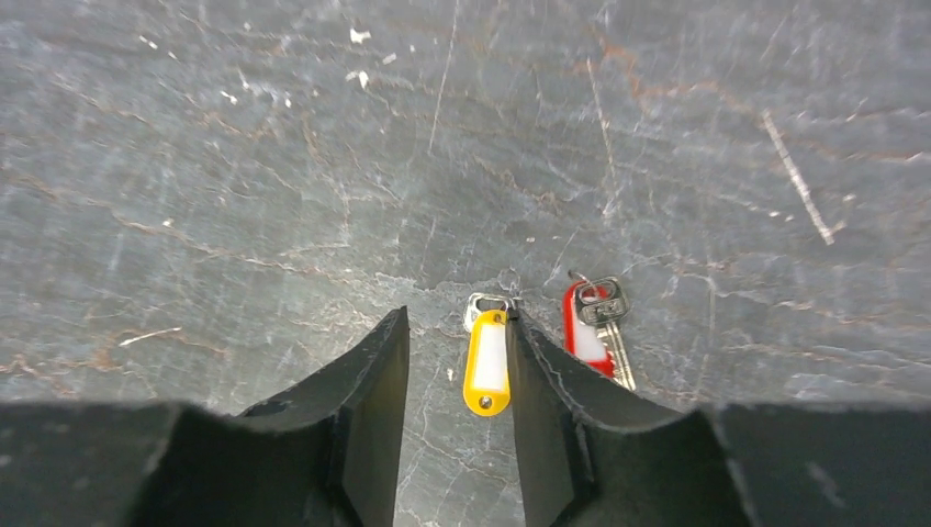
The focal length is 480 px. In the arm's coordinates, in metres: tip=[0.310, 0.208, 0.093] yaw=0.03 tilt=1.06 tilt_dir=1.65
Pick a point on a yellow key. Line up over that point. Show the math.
Yellow key: pixel (486, 389)
Spot straight below the gripper: (472, 328)
Offset right in the image ~ 0.006 m
Offset up in the image ~ -0.027 m
Image right, in the arm's axes = (cos(yaw), sin(yaw)) = (cos(0.03), sin(0.03)) = (1.000, 0.030)
Image up, in the arm's axes = (-sin(yaw), cos(yaw)) = (-0.030, 1.000)
Move = offset right * image right + offset up * image up = 0.006 * (1.000, 0.030) + (-0.027) * (-0.030, 1.000) = (0.007, -0.027) m
Goal = tip + move = (0.310, 0.208) + (0.007, -0.027) = (0.317, 0.181) m
Distance to move = sqrt(0.007**2 + (-0.027)**2) = 0.028 m
Lined up before moving (within 0.02 m)? 0.028 >= 0.02, so no
